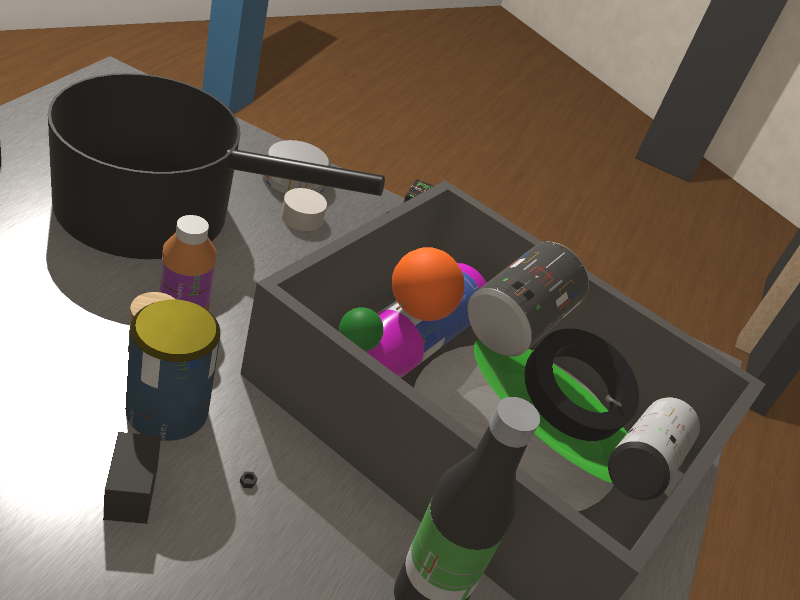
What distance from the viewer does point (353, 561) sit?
29.18 inches

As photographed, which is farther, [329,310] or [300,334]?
[329,310]

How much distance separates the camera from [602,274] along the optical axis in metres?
2.631

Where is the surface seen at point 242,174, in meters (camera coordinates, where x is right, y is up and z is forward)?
(-0.200, 0.160, 1.122)

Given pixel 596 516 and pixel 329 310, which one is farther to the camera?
pixel 329 310

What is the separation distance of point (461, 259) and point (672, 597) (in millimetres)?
423

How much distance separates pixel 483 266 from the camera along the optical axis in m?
1.000

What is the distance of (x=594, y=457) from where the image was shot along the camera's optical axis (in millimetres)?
828

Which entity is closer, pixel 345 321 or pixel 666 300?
pixel 345 321

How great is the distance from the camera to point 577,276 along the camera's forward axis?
86.1 centimetres

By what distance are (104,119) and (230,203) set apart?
0.173m

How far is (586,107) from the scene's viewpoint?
347.4 centimetres

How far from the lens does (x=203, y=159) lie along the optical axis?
107.4cm

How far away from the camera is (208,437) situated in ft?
2.627

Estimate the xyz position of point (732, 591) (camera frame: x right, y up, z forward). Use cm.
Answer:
(70.2, -61.6, 186.3)

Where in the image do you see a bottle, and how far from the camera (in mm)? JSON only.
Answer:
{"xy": [189, 262], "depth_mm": 853}

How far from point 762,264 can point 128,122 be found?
2.391 meters

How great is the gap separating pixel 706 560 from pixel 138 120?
151.2 cm
